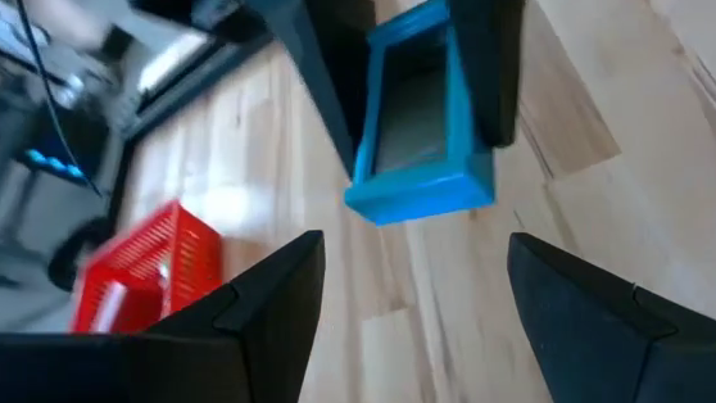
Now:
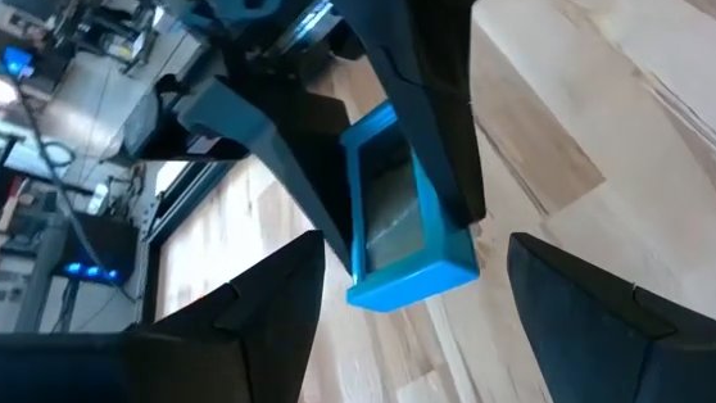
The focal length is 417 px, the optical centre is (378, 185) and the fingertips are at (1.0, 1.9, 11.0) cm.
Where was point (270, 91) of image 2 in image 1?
out of view
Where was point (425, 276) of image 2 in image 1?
[438, 187]
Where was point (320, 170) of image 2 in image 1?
[340, 61]
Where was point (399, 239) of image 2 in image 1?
[414, 147]
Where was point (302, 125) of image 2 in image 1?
[331, 5]
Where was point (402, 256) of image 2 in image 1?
[416, 163]
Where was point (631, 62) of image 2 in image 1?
[677, 40]
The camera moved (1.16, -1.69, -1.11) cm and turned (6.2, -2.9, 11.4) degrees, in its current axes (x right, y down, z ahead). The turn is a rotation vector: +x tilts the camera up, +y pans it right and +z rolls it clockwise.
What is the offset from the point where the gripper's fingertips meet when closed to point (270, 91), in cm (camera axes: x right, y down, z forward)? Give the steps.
In image 1: out of view, so can't triangulate
Depth ≈ 14.3 cm
Right of the camera = (x - centre x) * depth / focal length = (270 - 378) * 14.3 / 417 = -3.7 cm
Down from the camera = (y - centre y) * depth / focal length = (91 - 185) * 14.3 / 417 = -3.2 cm
From the fingertips = (right, down, depth) - fingertips = (-3.7, -3.2, 14.3) - (1.0, 1.9, 11.0) = (-4.7, -5.1, 3.3) cm
If I closed now, would that point be between the fingertips? no
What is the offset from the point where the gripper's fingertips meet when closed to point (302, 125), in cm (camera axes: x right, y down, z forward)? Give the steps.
In image 1: (331, 5)
Lens distortion: small
Without the rotation = (331, 5) rotated by (-6.2, 2.9, -11.4) degrees = (325, 67)
Parallax in y = 67 - 125 = -58 px
Pixels from centre = 67 - 185 = -118 px
Depth = (focal length * move down - pixels from centre * move ahead) / parallax = (417 * (-1.69) - (-118) * (-1.11)) / (-58) = (-704.73 - 130.98) / (-58) = -835.71 / (-58) = 14.4 cm
Right of the camera = (x - centre x) * depth / focal length = (302 - 378) * 14.4 / 417 = -2.6 cm
Down from the camera = (y - centre y) * depth / focal length = (125 - 185) * 14.4 / 417 = -2.1 cm
From the fingertips = (right, down, depth) - fingertips = (-2.6, -2.1, 14.4) - (1.0, 1.9, 11.0) = (-3.6, -4.0, 3.4) cm
If I closed now, would that point be between the fingertips? no
